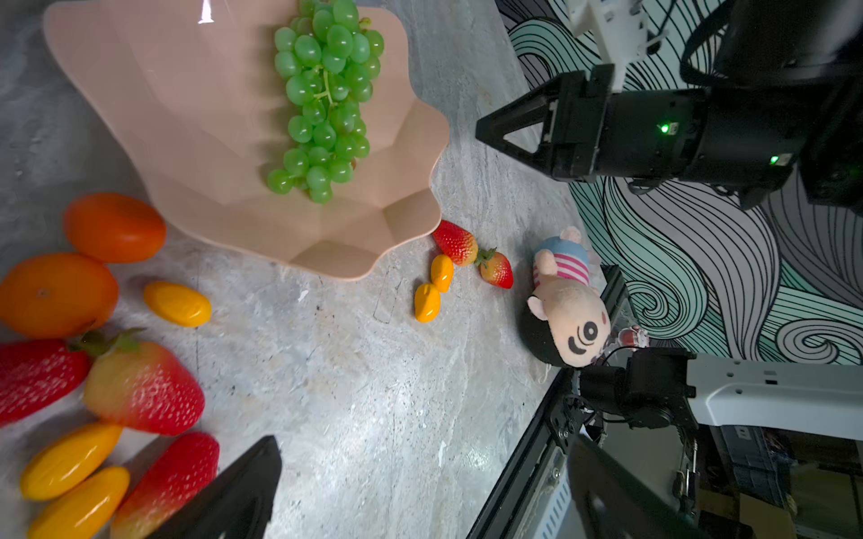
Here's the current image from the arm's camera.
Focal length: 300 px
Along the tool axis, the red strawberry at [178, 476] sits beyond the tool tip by 2 in.
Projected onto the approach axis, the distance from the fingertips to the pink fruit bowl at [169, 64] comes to 7 in.
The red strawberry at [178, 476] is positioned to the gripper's left.
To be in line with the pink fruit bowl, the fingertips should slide 6 in left.
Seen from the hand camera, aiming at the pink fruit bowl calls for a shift up.
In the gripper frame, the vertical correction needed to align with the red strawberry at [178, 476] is 3 in down.
